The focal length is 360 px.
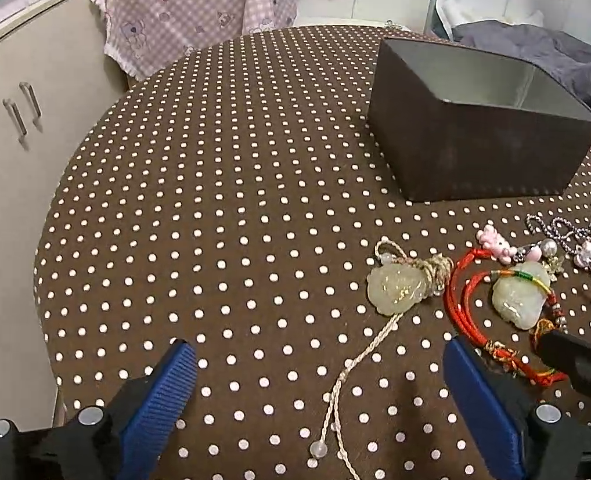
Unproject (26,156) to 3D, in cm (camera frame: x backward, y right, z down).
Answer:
(-58.1, -56.6, -17.6)

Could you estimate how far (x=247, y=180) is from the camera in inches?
8.07

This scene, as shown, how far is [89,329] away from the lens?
14.0 cm

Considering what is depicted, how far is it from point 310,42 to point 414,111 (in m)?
0.25

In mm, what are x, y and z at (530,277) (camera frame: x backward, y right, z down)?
(-151, 117, 18)

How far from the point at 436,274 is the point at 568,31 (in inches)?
86.86

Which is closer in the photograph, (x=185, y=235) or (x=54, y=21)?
(x=185, y=235)

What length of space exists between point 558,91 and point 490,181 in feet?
0.36

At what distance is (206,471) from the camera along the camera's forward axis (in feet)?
0.35

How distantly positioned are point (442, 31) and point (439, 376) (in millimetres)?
1659

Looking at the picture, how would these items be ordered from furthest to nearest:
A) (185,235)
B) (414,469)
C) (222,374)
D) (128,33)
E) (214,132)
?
1. (128,33)
2. (214,132)
3. (185,235)
4. (222,374)
5. (414,469)

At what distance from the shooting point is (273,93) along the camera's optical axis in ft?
0.91

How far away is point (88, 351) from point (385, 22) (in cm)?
178.9

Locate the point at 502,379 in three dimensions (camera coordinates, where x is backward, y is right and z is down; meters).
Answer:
(-0.079, 0.055, 0.037)

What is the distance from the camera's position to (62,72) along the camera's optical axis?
0.66m

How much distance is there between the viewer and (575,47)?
1.04 m

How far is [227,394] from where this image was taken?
0.415 feet

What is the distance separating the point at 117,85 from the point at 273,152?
101.1 centimetres

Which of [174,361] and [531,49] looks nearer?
[174,361]

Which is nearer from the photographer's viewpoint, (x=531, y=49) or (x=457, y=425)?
(x=457, y=425)

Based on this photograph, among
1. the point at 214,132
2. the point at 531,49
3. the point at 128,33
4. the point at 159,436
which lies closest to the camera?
the point at 159,436

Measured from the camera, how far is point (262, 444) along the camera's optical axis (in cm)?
11.4

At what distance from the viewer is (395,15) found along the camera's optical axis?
56.71 inches
